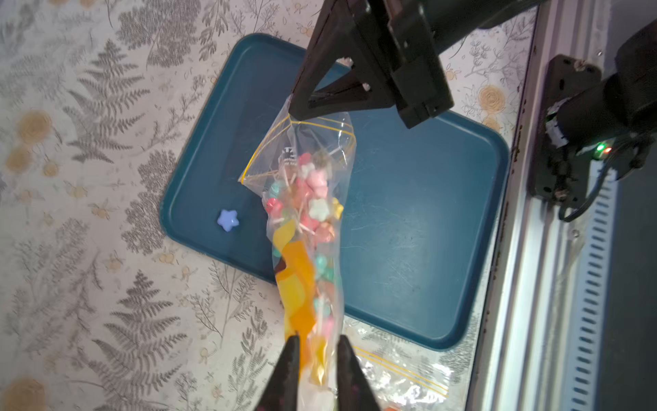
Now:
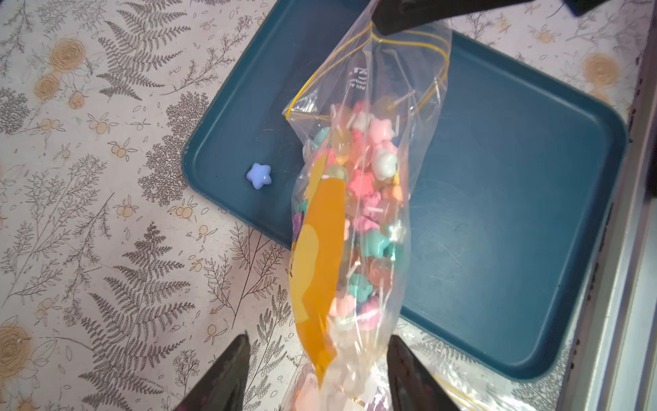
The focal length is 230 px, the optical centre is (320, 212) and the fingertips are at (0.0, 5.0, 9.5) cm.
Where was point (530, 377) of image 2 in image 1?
[450, 346]
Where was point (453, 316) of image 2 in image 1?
[392, 310]
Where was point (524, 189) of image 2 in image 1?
[439, 202]
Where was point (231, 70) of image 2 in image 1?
[192, 129]
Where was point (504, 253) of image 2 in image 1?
[427, 255]
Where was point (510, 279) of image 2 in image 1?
[433, 274]
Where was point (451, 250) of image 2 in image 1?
[387, 259]
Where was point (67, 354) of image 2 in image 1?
[80, 394]
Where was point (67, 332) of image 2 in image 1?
[77, 375]
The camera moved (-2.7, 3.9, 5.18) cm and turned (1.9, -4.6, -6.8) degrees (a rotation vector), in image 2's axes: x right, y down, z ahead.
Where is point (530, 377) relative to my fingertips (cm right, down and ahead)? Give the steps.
Same point in image 1: (450, 346)
Lens distortion: small
Without the rotation = (450, 346) rotated by (-1.9, 4.6, 6.8) degrees = (460, 380)
Parallax in x = 460 − 530 = -70 px
Pixels from centre = 460 − 320 = 140 px
Depth = (focal length × move right − pixels from centre × move ahead) / parallax = (230 × (-2.7) − 140 × 5.18) / (-70) = (-621 − 725.2) / (-70) = -1346.2 / (-70) = 19.2 cm
Right of the camera ≈ 17.7 cm
Down from the camera ≈ 12.9 cm
Offset = (right, down, depth) − fingertips = (17.7, 12.9, 19.2) − (0.0, 5.0, 9.5) = (17.7, 7.9, 9.7) cm
Between the fingers? no
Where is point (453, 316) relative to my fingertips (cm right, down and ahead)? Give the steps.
Same point in image 1: (392, 310)
Lens distortion: small
Without the rotation = (392, 310) rotated by (-1.9, 4.6, 6.8) degrees = (401, 331)
Parallax in x = 401 − 453 = -52 px
Pixels from centre = 401 − 320 = 81 px
Depth = (focal length × move right − pixels from centre × move ahead) / parallax = (230 × (-2.7) − 81 × 5.18) / (-52) = (-621 − 419.58) / (-52) = -1040.58 / (-52) = 20.0 cm
Right of the camera ≈ 11.6 cm
Down from the camera ≈ 8.5 cm
Offset = (right, down, depth) − fingertips = (11.6, 8.5, 20.0) − (0.0, 5.0, 9.5) = (11.6, 3.5, 10.5) cm
Between the fingers? no
